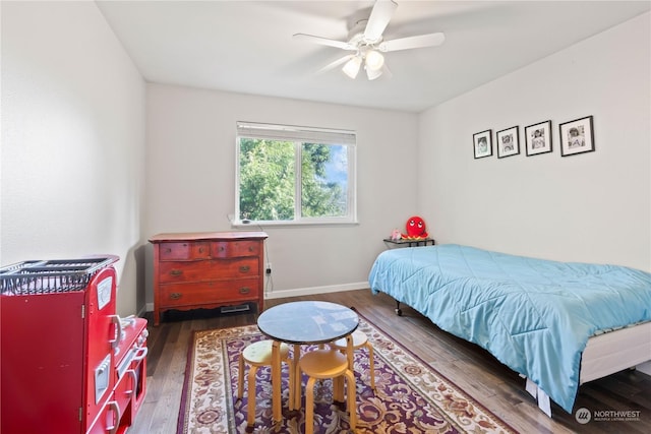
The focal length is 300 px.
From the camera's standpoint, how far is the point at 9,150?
3.79ft

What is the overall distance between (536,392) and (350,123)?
3.20 meters

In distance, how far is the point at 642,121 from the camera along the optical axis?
6.72ft

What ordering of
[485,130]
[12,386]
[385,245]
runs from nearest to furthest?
[12,386]
[485,130]
[385,245]

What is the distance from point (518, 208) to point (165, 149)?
3598mm

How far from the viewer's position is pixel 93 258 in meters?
1.29

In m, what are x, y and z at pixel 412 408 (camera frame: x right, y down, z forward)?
(0.47, 1.04, 1.64)

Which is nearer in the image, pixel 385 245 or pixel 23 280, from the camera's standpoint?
pixel 23 280

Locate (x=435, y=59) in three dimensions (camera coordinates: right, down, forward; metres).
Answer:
(0.96, -1.37, 2.62)

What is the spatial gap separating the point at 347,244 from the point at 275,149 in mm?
1478

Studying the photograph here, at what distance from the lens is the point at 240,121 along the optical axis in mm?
3408

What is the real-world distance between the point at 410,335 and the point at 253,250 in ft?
5.29

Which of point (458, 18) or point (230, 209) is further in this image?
point (230, 209)

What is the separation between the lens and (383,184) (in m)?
4.05

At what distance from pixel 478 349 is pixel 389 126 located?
2.86 metres

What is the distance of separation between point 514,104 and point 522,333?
7.42 ft

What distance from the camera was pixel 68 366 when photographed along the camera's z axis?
99 cm

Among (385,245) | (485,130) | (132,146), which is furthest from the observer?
(385,245)

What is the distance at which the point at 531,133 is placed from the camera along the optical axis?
2.77 metres

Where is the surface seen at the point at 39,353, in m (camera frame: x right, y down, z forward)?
(-0.93, 0.44, 0.98)

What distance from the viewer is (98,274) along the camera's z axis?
3.48 ft

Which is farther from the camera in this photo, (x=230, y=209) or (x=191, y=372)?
(x=230, y=209)

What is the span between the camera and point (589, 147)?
234cm
